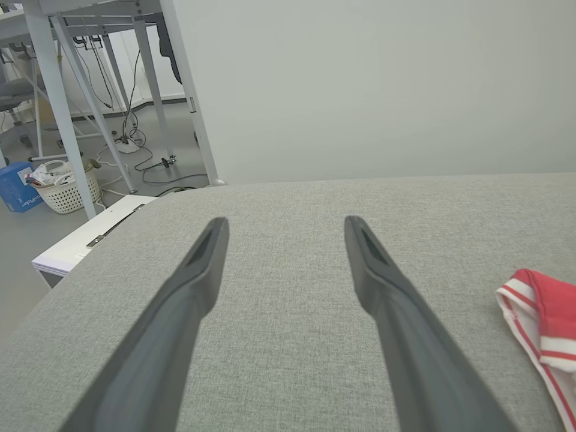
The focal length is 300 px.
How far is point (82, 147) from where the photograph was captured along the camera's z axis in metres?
2.081

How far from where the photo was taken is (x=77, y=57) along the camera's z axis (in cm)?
105.8

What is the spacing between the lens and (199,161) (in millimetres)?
1556

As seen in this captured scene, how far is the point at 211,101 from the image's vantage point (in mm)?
642

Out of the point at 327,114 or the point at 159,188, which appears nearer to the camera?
the point at 327,114

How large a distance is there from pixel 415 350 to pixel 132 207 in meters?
0.930

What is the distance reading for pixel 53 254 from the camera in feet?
2.289

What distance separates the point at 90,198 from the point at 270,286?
103.9 cm

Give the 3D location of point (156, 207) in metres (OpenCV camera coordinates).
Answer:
(-0.209, -0.014, 0.456)

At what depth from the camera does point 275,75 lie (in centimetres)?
58.5

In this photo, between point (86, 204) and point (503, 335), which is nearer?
point (503, 335)

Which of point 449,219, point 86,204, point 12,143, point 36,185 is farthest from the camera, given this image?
point 12,143

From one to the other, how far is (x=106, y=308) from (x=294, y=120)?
50.3 cm

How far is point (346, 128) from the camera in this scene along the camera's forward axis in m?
0.625

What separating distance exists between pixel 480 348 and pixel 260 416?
155 mm

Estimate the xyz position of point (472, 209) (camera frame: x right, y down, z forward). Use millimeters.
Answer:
(208, -8, 337)

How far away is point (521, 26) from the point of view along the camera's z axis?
0.471 metres
